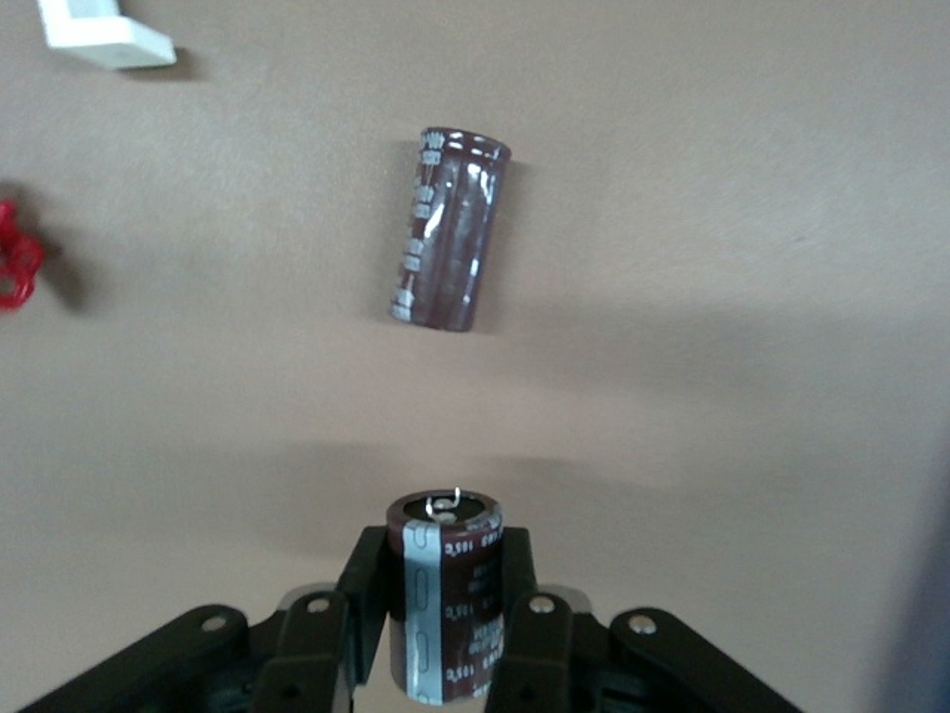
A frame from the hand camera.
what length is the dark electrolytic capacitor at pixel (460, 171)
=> About 2.3 in.
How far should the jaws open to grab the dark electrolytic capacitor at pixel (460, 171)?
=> About 1.0 in.
